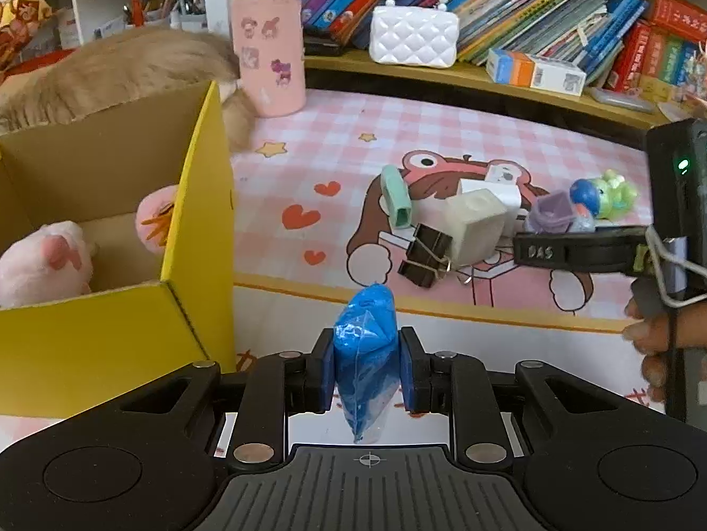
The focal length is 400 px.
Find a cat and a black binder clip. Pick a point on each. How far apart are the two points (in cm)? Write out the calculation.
Cat: pixel (137, 62), depth ≈ 39.5 cm
Black binder clip: pixel (427, 264), depth ≈ 27.8 cm
Difference in the image plane ≈ 40.7 cm
Depth difference = 39.5 − 27.8 = 11.7 cm
Total distance = √(difference in the image plane² + depth difference²) = √(40.7² + 11.7²) = 42.3 cm
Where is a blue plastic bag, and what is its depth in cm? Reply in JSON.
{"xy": [364, 329], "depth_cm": 12.0}
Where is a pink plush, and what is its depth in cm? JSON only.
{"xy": [155, 209], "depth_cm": 25.3}
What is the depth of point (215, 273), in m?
0.214
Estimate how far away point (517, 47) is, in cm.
52.4
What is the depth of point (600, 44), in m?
0.493
